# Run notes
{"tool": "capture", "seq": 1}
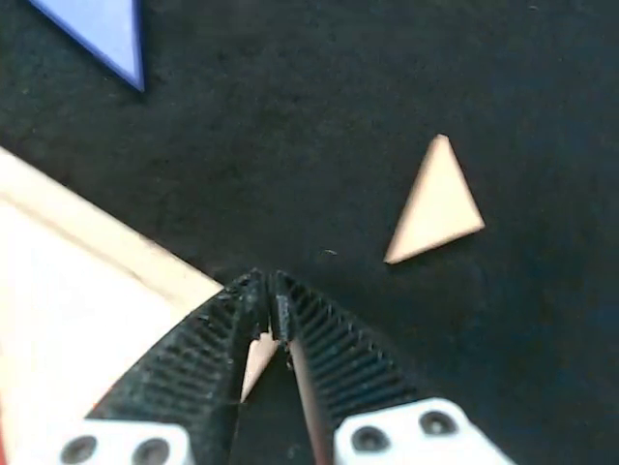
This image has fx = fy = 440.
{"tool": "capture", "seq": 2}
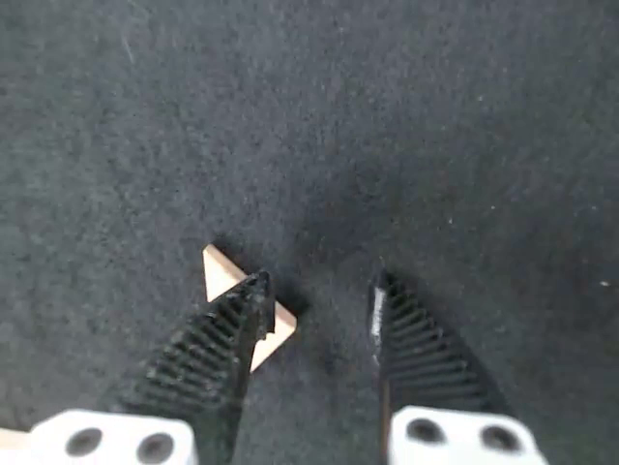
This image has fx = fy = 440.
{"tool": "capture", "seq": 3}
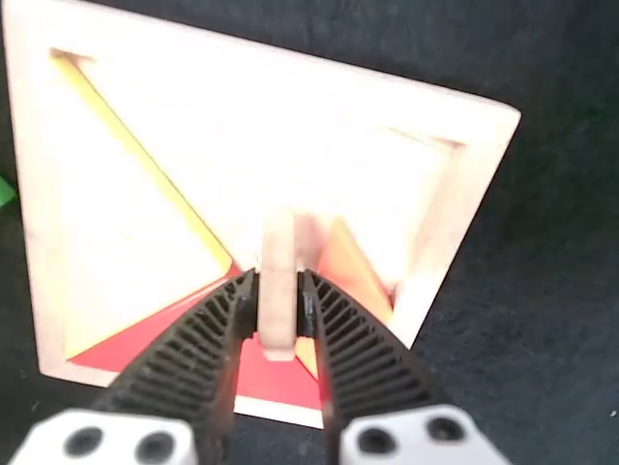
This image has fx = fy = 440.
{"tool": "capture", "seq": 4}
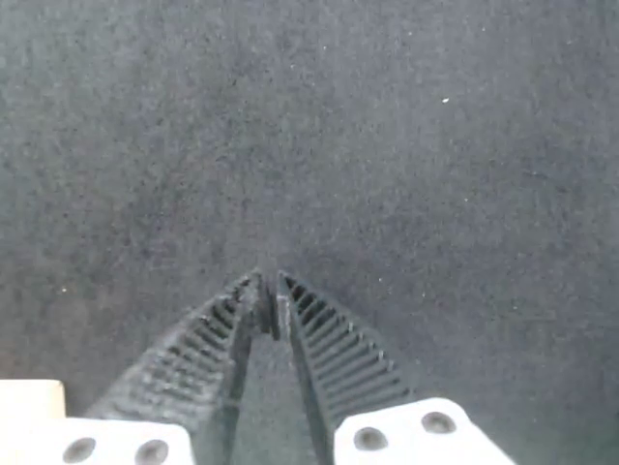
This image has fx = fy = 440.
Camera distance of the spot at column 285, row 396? about 137 mm
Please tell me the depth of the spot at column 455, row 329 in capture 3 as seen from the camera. about 142 mm
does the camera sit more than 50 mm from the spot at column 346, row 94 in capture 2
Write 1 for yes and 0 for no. 1
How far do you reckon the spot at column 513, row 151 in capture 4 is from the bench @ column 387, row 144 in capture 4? about 39 mm
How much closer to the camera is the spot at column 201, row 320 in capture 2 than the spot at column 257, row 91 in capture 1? 46 mm
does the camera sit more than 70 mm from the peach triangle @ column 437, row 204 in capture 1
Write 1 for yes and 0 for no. 1
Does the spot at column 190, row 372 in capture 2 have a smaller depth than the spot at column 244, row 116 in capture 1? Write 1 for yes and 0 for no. 1
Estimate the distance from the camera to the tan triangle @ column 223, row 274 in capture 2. about 126 mm
